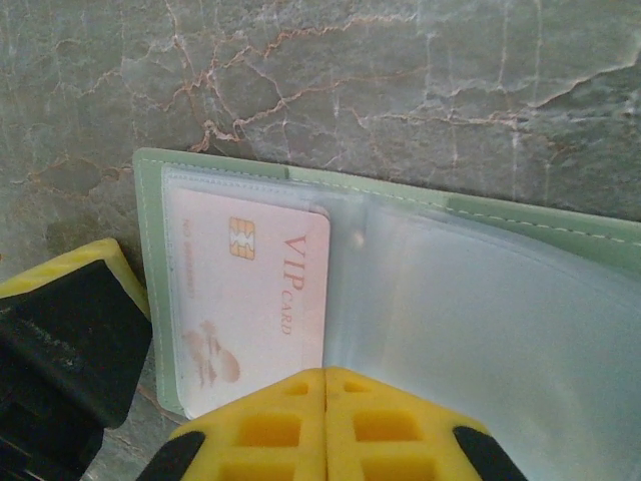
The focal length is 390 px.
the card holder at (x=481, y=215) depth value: 8.5 cm
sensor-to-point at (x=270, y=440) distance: 7.3 cm
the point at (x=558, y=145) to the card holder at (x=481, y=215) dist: 2.0 cm
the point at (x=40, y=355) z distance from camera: 11.2 cm
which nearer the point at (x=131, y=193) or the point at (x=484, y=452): the point at (x=484, y=452)
